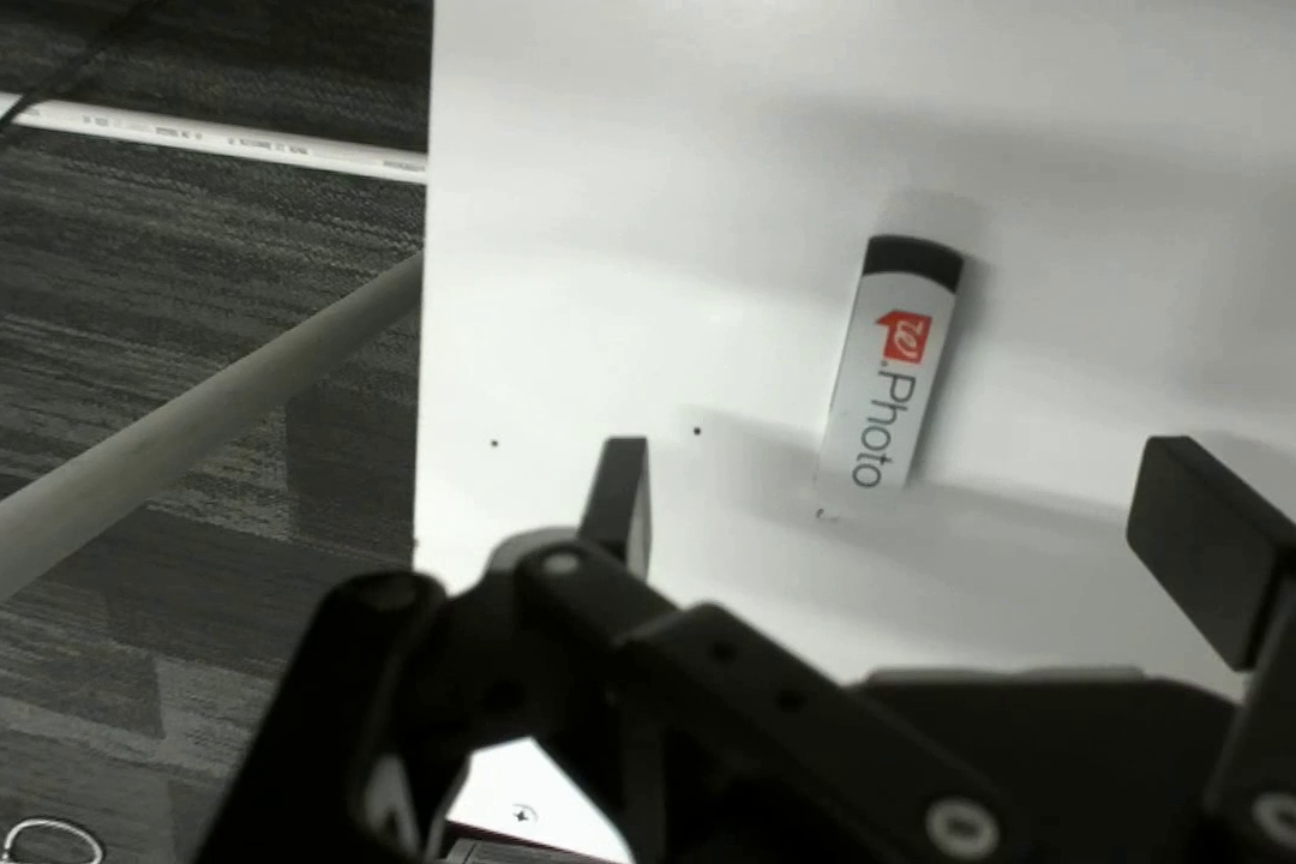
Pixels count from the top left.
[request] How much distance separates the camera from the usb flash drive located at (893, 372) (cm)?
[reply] 17.8cm
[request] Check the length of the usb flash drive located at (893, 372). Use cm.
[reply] 5.6cm
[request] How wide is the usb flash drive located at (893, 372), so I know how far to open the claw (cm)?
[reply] 1.9cm
